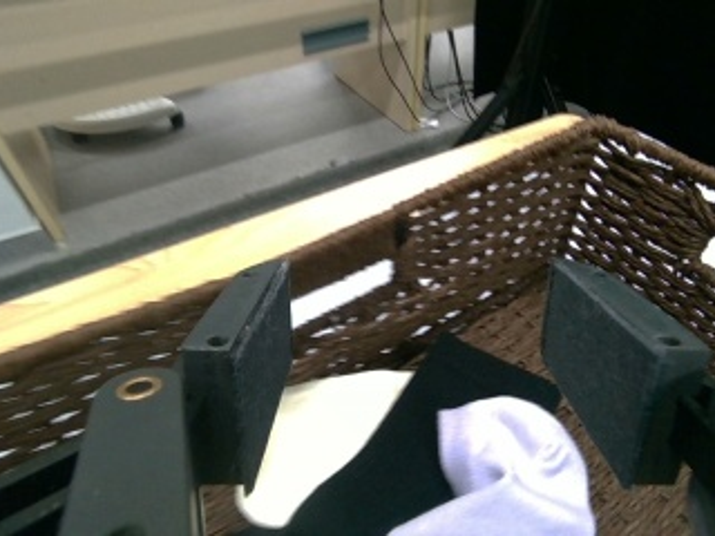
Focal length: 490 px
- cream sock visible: Yes.
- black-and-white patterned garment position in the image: Not in the image.
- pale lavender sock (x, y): x=512, y=474
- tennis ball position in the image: Not found.
